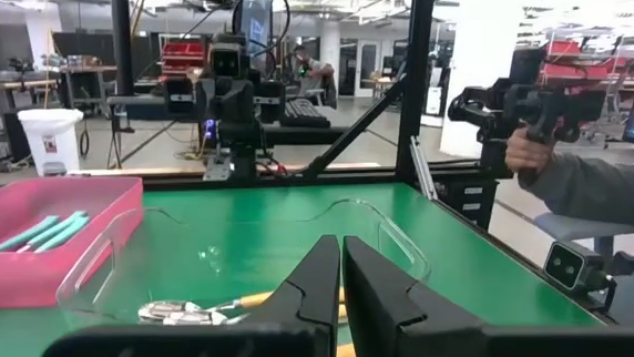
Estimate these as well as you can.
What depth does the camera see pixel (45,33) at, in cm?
approx. 396.2 cm

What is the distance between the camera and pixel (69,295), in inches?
approx. 14.2 in

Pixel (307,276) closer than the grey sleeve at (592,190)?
yep

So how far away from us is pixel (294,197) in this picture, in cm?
approx. 69.9 cm

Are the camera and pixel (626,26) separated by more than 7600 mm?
nope

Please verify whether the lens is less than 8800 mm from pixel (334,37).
yep

